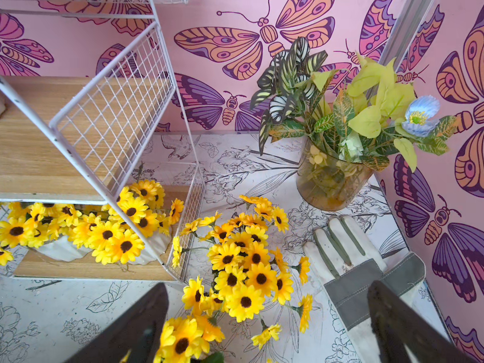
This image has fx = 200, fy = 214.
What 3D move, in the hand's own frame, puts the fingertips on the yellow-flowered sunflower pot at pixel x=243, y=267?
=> left 1.2 inches, down 4.6 inches, forward 4.6 inches
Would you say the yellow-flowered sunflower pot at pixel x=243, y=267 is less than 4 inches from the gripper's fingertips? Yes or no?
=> no
